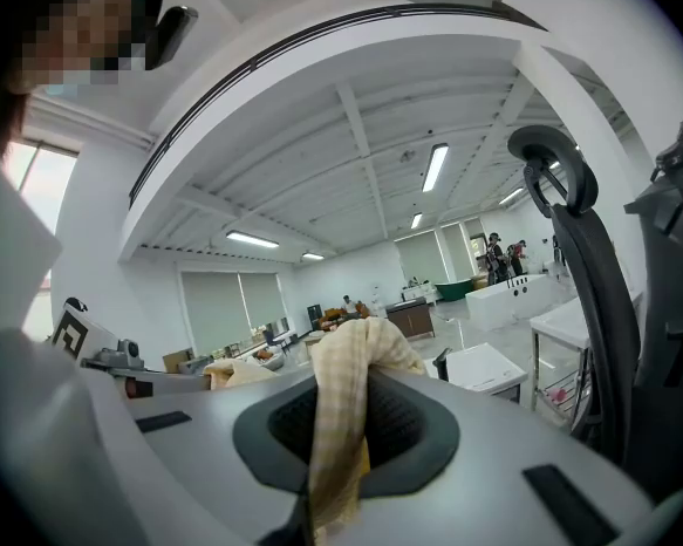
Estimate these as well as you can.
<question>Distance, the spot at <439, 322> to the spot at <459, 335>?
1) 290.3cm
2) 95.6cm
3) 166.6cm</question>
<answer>2)</answer>
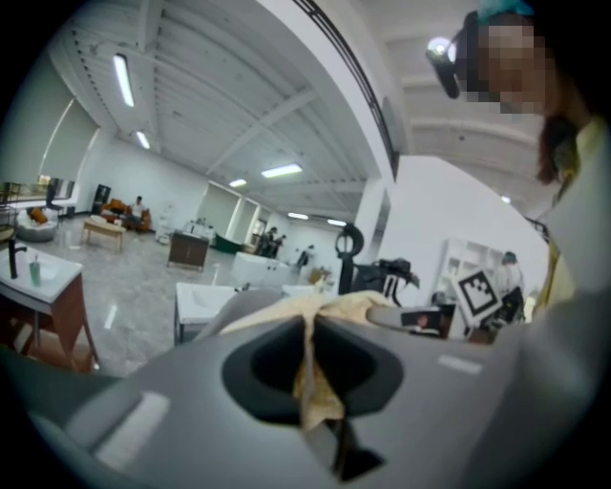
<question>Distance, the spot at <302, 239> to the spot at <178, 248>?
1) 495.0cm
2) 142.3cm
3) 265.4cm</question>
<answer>1)</answer>
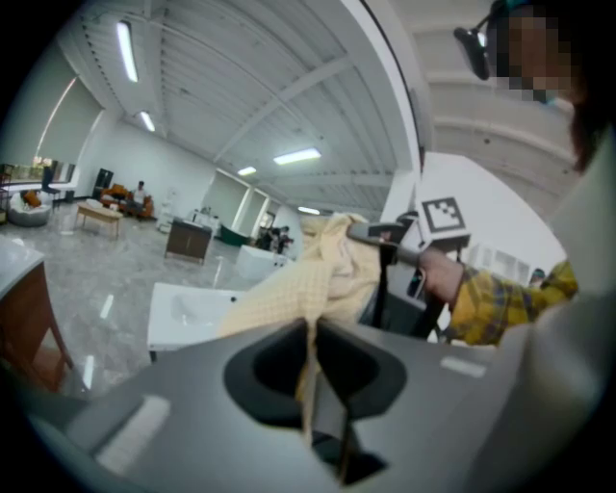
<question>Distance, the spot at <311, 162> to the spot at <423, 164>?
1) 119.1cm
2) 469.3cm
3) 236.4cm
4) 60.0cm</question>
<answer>3)</answer>
